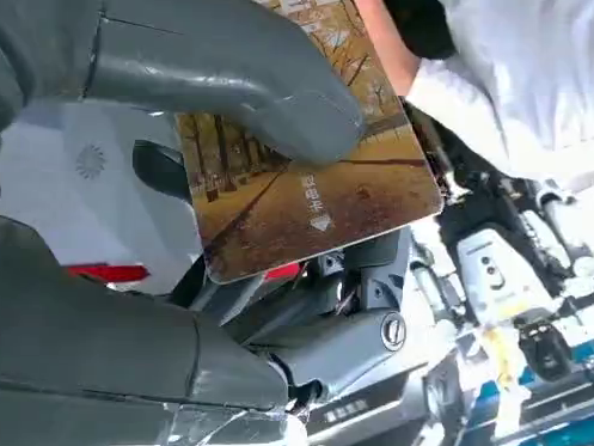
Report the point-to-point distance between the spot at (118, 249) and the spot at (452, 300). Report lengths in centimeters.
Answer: approx. 145cm
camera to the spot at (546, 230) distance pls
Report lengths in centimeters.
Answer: approx. 210cm
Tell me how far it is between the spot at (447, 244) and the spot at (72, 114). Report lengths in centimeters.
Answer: approx. 147cm
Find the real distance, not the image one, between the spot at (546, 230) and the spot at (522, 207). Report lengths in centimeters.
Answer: approx. 14cm
